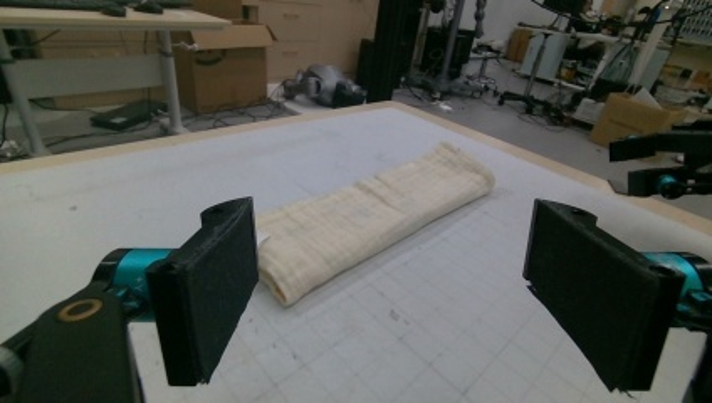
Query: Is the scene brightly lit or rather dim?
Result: Rather dim
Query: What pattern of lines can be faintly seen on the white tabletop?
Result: The tabletop has a faint grid of crossing lines.
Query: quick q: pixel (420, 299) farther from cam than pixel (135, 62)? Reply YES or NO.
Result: NO
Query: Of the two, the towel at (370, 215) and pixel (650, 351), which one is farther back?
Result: the towel at (370, 215)
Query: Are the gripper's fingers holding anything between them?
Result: No, they're empty.
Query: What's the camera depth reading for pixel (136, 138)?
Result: about 76.0 inches
